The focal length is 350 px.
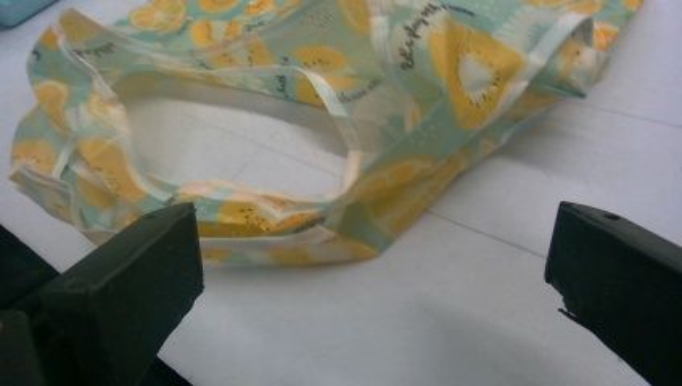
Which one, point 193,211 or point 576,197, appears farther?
point 576,197

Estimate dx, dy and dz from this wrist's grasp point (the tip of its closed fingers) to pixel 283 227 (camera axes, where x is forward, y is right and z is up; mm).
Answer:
(28, -32, -8)

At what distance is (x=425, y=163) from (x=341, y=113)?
5.3cm

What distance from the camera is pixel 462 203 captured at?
163 millimetres

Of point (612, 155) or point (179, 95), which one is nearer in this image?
point (612, 155)

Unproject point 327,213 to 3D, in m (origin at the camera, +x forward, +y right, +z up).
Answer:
(0.138, -0.005, -0.008)

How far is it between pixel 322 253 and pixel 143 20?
11.24 inches

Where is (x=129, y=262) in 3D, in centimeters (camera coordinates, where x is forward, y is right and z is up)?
(6.2, -3.8, -1.3)

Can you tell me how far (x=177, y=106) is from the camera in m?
0.230

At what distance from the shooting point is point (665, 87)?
0.183m

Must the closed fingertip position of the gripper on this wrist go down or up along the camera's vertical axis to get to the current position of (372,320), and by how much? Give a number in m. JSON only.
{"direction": "down", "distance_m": 0.045}

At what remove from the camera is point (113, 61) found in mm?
219

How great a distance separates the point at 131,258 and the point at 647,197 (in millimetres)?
193

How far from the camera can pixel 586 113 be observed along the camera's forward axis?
182 mm

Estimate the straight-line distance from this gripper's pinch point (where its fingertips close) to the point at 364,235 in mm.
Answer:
40

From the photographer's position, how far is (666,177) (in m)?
0.155

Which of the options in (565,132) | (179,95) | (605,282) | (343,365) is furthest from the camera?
(179,95)

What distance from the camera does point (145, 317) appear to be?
6.7 cm

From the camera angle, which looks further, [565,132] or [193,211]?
[565,132]

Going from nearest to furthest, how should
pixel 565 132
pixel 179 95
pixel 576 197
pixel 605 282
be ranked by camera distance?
pixel 605 282
pixel 576 197
pixel 565 132
pixel 179 95

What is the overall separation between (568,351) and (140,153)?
234 mm

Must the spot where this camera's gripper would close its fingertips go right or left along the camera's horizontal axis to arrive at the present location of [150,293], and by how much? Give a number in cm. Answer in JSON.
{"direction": "left", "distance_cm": 4.6}

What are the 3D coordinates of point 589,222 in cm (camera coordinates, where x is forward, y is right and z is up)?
(7.6, 5.5, -0.7)

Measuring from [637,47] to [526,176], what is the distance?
0.119m

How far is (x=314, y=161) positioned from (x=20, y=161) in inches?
7.09

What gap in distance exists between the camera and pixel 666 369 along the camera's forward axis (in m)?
0.061

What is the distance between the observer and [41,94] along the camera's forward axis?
0.195 meters
